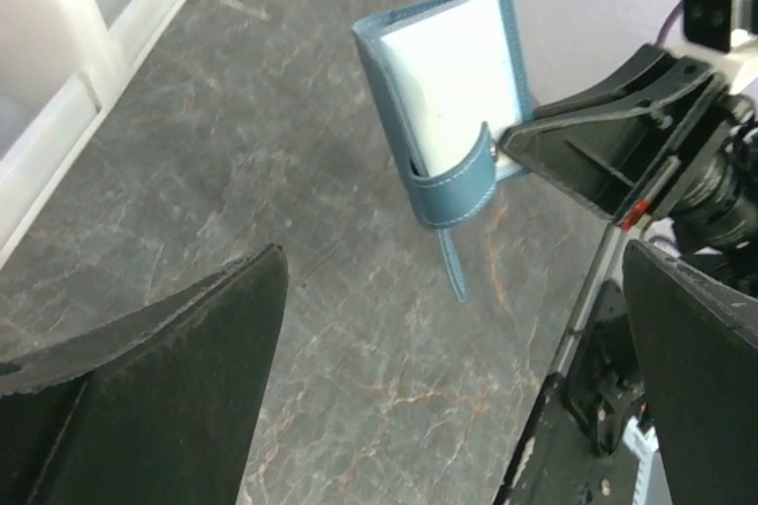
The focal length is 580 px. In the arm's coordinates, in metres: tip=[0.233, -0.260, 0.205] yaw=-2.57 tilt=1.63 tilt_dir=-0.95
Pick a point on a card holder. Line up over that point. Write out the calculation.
Card holder: pixel (440, 53)
Going straight down, the gripper lands at: (163, 460)
Gap right in the image ~ 0.010 m
Gap up in the image ~ 0.123 m
Image right, in the arm's axes = (cos(yaw), sin(yaw)) = (cos(-2.57), sin(-2.57)) = (-0.841, -0.541)
Image up, in the arm's axes = (-sin(yaw), cos(yaw)) = (0.541, -0.841)
Move = gap right * image right + gap up * image up = 0.010 * (-0.841, -0.541) + 0.123 * (0.541, -0.841) = (0.058, -0.109) m
Goal = tip + move = (0.233, -0.260) + (0.058, -0.109) = (0.291, -0.369) m
Length of the move = sqrt(0.058**2 + (-0.109)**2) = 0.123 m
Lined up already (within 0.02 m)? 0.123 >= 0.02, so no
